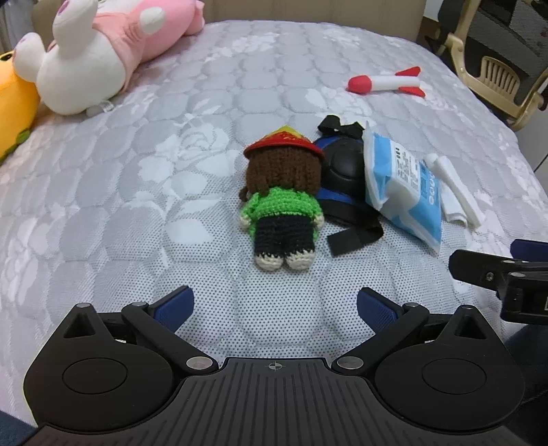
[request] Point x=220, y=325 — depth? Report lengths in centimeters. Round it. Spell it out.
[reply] Nineteen centimetres.
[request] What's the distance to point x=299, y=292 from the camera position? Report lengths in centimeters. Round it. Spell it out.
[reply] Twenty-one centimetres.
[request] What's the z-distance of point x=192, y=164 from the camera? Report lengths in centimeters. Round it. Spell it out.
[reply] Twenty-seven centimetres.
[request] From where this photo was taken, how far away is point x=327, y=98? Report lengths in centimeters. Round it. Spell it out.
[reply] Thirty-five centimetres.
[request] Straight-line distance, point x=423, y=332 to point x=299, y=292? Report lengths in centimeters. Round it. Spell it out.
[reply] Thirteen centimetres.
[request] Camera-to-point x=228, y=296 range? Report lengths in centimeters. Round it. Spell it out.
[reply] Twenty centimetres.
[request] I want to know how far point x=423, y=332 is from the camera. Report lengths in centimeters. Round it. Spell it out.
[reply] Eight centimetres.
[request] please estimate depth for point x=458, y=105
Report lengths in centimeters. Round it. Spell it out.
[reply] Forty centimetres.
